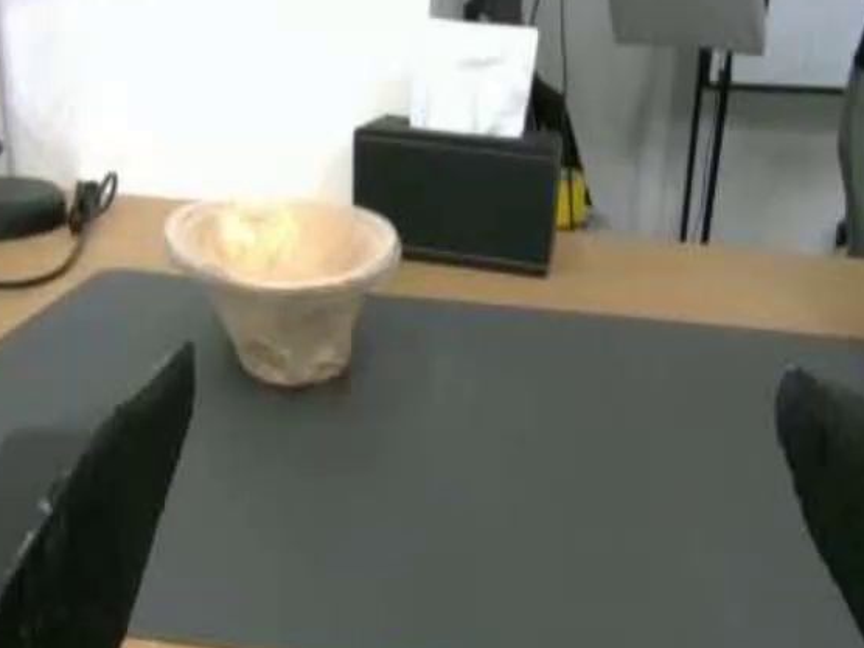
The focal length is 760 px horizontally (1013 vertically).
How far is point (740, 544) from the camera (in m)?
0.381
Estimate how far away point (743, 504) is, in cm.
41.0
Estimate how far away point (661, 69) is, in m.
3.017
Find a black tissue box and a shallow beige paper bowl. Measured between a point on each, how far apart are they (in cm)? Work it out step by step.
Black tissue box: at (470, 199), depth ≈ 72.6 cm
Shallow beige paper bowl: at (283, 300), depth ≈ 43.0 cm
Difference in the image plane ≈ 15.8 cm
Depth difference = 72.6 - 43.0 = 29.6 cm
Total distance = √(difference in the image plane² + depth difference²) = √(15.8² + 29.6²) = 33.6 cm
